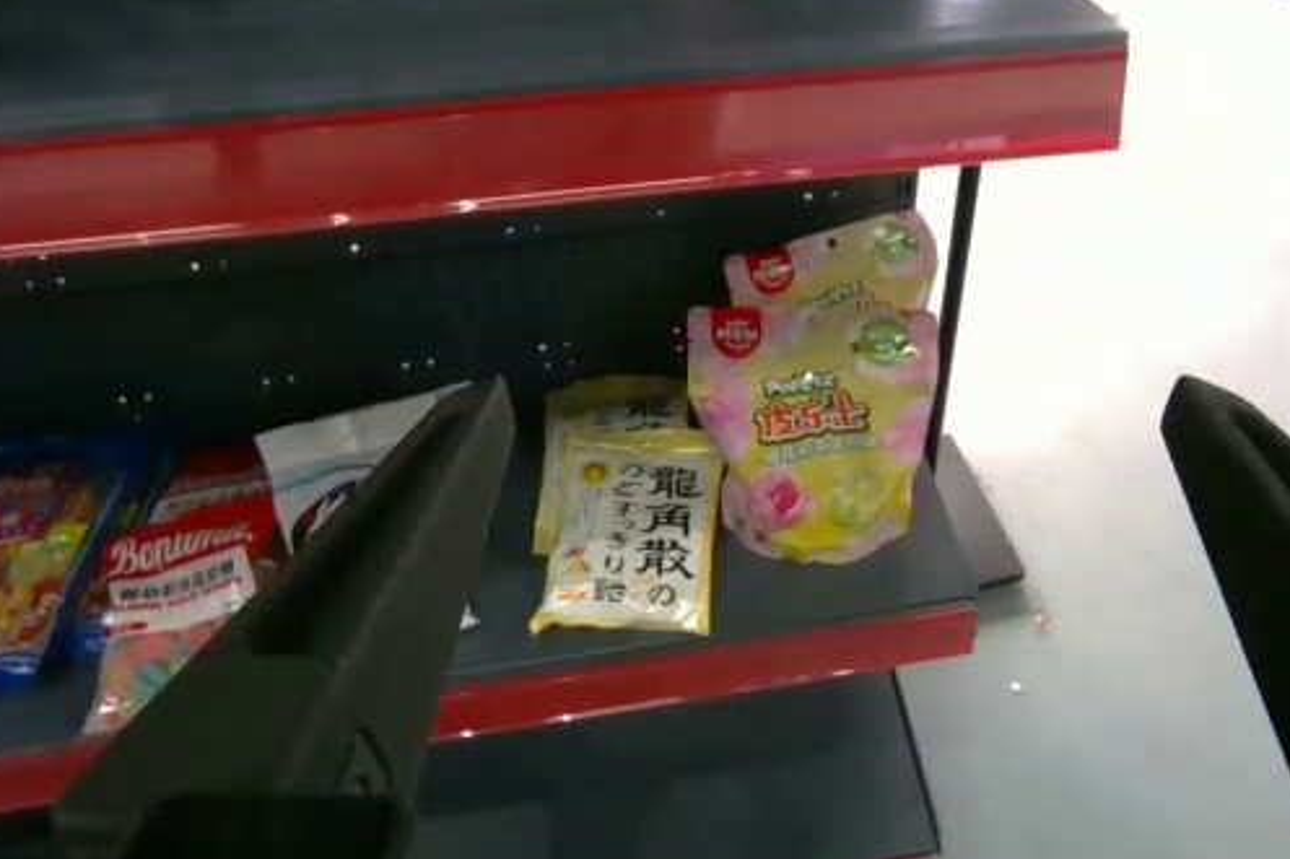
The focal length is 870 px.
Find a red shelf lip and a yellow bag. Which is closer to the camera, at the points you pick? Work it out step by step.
Red shelf lip: pixel (416, 162), depth ≈ 30.9 cm
Yellow bag: pixel (629, 569), depth ≈ 63.7 cm
Depths: 30.9 < 63.7
Closer: red shelf lip
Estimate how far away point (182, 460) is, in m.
0.761
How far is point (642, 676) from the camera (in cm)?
61.8
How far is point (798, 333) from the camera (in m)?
0.582
